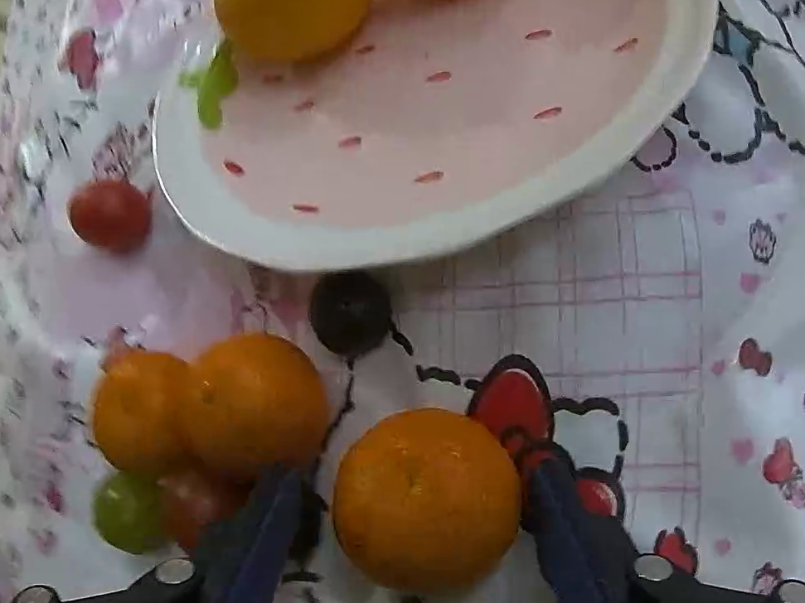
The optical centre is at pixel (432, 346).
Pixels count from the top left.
Question: how far is the lone tangerine from the camera along each axis (x right, y down, z forward)? give three numbers in cm.
Answer: (0.3, 3.0, 9.8)

Question: If the camera's axes are x right, y down, z forward, what are the coordinates of the dark berry relative to the camera, in cm?
Answer: (-1.8, -0.9, 14.1)

